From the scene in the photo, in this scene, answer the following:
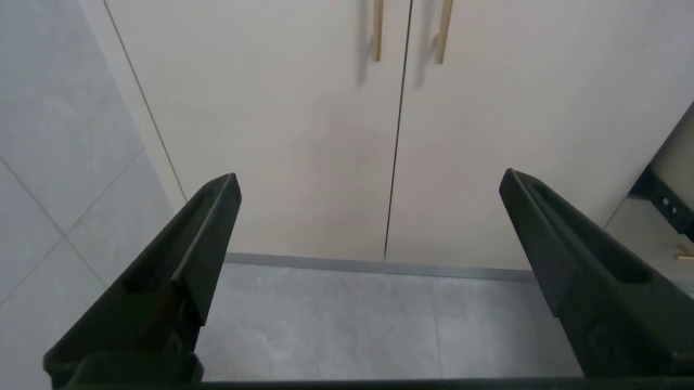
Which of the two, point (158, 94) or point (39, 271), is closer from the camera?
point (39, 271)

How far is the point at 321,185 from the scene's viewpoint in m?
0.643

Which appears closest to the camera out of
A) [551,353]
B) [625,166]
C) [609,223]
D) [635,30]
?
[635,30]

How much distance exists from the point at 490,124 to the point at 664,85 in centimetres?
21.9

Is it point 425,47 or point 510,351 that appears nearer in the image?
point 425,47

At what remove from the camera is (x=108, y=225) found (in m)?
0.549

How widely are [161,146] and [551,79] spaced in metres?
0.623

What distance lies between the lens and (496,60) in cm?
46.3

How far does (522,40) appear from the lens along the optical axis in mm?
443

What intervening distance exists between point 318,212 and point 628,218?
1.842 feet

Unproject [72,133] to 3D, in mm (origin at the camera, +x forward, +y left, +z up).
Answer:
(474, 365, 91)

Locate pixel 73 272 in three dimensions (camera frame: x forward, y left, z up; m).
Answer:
(0.489, 0.375, -0.099)

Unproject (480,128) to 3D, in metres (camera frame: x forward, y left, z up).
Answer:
(0.533, -0.209, 0.110)

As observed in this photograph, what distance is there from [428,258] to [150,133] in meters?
0.583

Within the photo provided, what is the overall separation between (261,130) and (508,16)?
0.382 meters

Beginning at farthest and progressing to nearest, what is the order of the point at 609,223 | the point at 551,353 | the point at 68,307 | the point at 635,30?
the point at 551,353, the point at 609,223, the point at 68,307, the point at 635,30

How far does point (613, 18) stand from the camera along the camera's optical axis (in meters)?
0.415

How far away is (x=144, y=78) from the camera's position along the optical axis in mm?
534

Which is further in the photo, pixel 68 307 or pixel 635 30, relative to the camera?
pixel 68 307

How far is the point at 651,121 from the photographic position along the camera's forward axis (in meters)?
0.495

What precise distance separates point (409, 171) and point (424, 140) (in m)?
0.066

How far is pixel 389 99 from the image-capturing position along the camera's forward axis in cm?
51.7

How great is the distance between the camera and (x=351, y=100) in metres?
0.524
